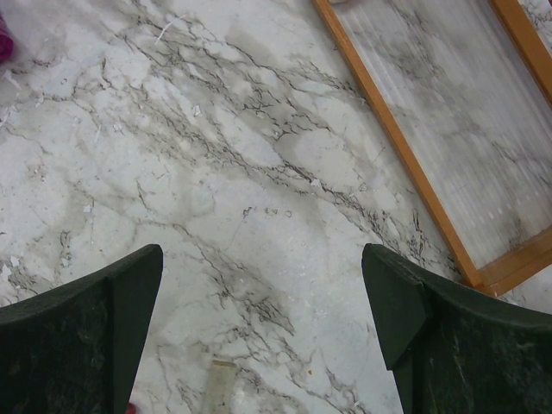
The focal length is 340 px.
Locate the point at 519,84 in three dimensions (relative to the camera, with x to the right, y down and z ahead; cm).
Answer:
(24.1, -12.4, 33.5)

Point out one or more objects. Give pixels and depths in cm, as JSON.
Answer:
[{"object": "wooden rack", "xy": [405, 164], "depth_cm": 28.9}]

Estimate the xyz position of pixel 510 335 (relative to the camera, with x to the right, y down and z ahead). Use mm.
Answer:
(41, 22, 59)

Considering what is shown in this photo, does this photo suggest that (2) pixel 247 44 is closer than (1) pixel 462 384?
No

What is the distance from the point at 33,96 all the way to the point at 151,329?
220mm

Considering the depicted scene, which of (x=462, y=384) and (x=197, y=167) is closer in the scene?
(x=462, y=384)

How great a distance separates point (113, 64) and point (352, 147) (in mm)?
224

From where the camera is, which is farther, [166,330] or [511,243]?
[511,243]

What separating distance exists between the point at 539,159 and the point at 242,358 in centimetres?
33.6

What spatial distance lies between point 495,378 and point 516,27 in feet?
1.204

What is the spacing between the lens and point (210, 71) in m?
0.304

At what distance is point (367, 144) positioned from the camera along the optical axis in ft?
1.024

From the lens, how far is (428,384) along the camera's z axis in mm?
89

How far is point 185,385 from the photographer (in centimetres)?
27.1

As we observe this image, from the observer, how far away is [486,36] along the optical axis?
33.7 cm

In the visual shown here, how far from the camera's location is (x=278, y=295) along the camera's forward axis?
0.287 m

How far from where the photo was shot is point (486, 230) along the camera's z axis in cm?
31.4

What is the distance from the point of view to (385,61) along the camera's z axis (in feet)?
1.063
